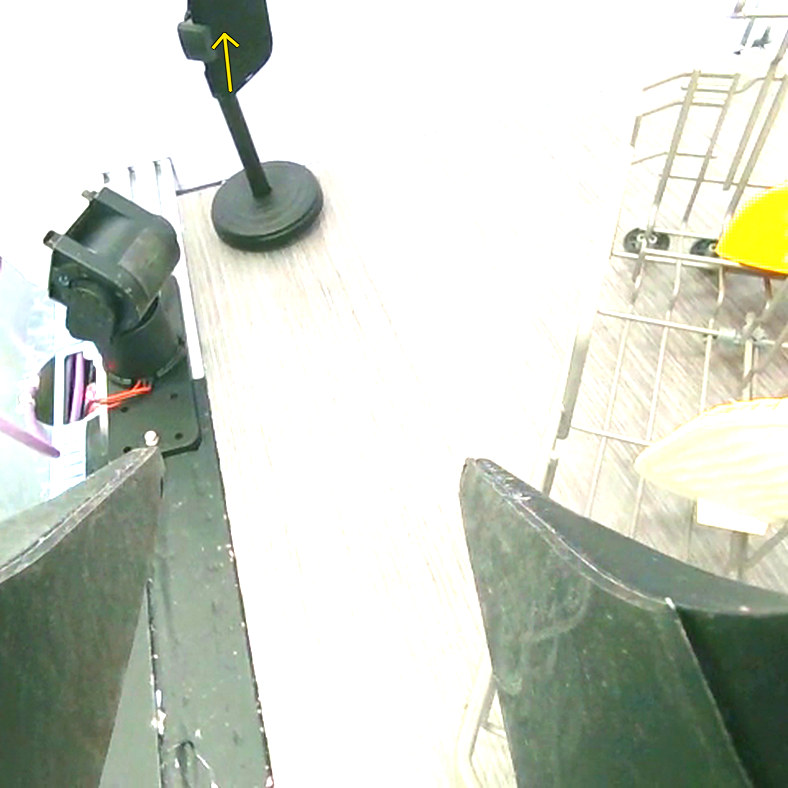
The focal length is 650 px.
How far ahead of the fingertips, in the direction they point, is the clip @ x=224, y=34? About 403 mm
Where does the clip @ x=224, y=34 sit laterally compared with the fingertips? 68 mm to the left
